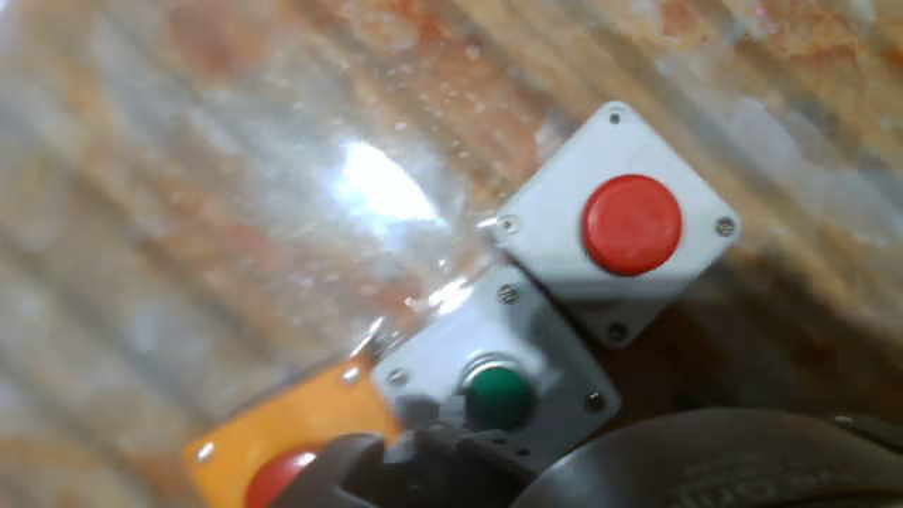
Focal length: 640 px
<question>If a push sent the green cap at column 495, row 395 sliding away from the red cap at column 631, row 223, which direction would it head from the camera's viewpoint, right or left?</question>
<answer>left</answer>
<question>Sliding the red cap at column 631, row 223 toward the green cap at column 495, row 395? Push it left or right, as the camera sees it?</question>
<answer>left</answer>
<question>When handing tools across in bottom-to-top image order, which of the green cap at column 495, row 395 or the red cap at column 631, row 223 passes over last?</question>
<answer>the red cap</answer>
